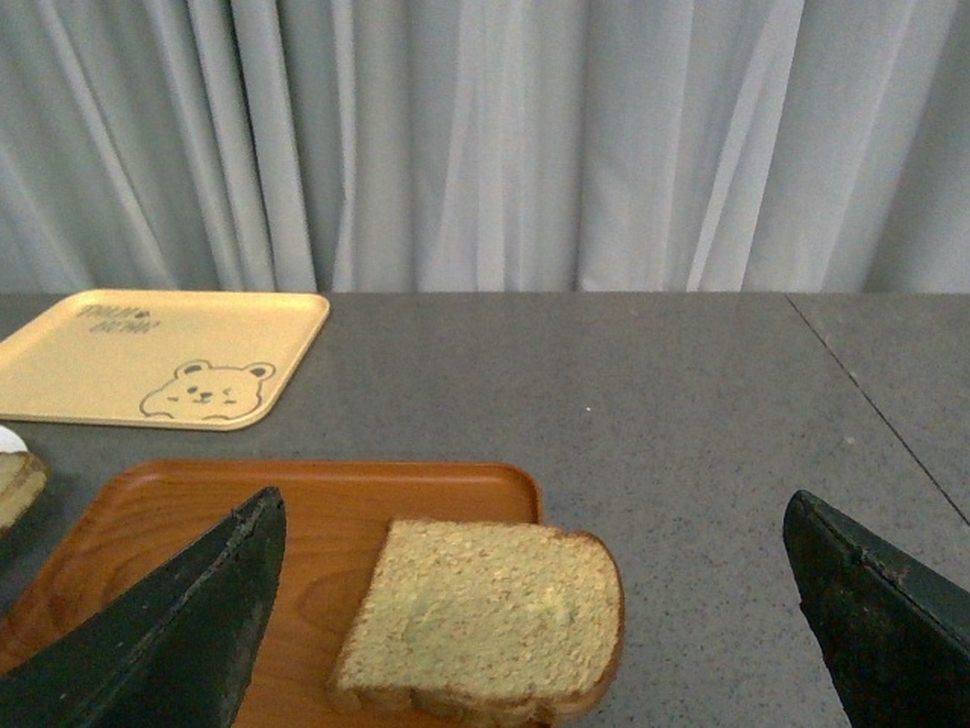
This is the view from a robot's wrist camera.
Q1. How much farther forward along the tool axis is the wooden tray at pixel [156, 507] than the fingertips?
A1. 239 millimeters

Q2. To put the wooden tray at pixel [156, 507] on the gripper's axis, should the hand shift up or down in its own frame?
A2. down

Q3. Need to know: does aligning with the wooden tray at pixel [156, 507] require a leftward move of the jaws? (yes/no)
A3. yes

